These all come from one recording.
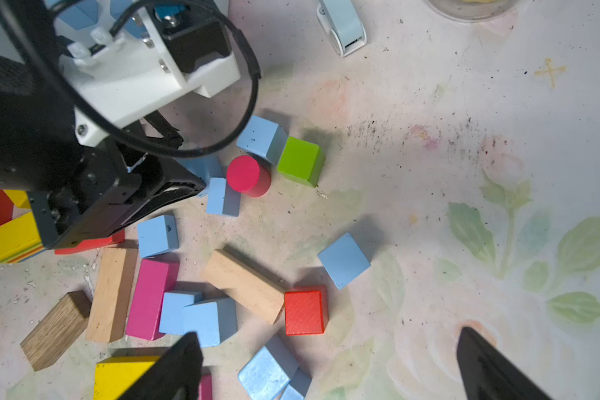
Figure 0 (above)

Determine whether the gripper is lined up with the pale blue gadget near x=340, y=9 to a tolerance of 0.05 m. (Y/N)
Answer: N.
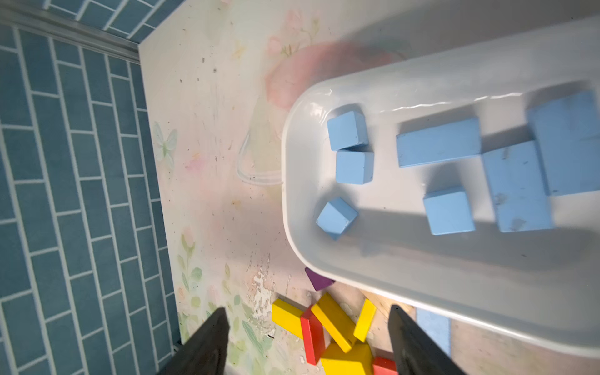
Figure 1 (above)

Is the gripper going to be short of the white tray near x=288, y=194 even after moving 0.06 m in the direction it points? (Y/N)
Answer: Y.
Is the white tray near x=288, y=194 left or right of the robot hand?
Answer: Left.
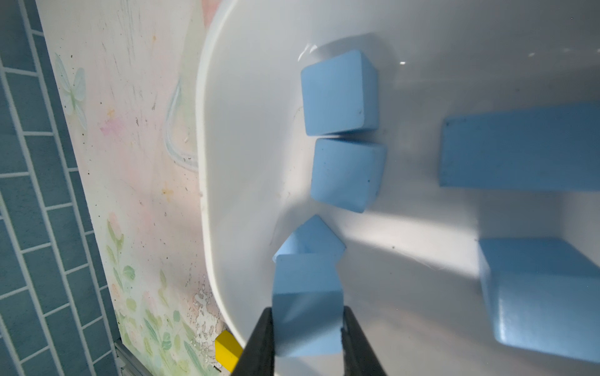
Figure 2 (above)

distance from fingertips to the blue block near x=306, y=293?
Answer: Around 0.021 m.
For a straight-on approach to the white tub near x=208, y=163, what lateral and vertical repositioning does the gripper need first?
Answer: 0.045 m left; 0.056 m up.
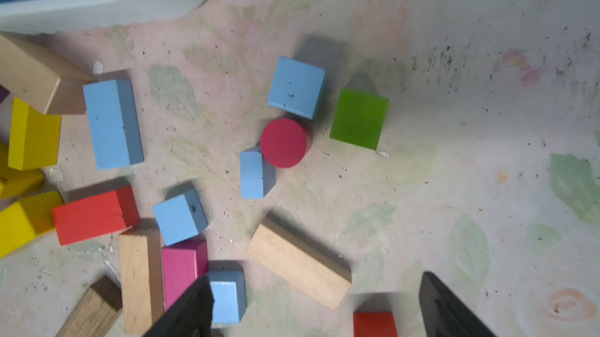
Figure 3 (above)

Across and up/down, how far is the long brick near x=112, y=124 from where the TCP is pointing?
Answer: 0.147 m left; 0.005 m up.
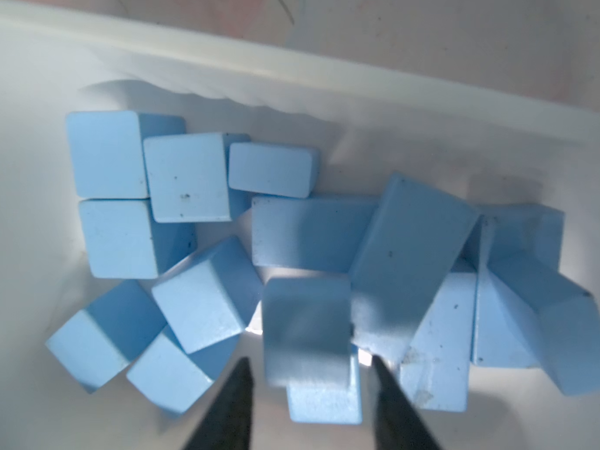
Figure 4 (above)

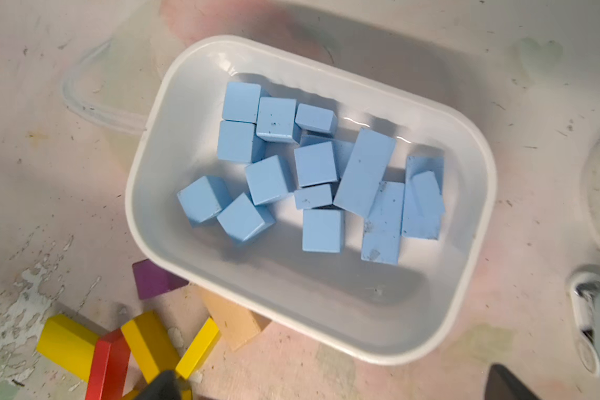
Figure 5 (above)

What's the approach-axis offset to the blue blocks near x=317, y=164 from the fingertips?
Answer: Around 0.201 m.
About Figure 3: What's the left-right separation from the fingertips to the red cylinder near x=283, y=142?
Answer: 0.017 m left.
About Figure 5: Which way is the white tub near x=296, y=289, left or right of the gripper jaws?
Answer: Left.
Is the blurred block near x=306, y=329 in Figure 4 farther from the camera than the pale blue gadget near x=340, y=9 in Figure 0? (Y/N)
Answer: N.
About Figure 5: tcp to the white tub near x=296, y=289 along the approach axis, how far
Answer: Around 0.162 m.
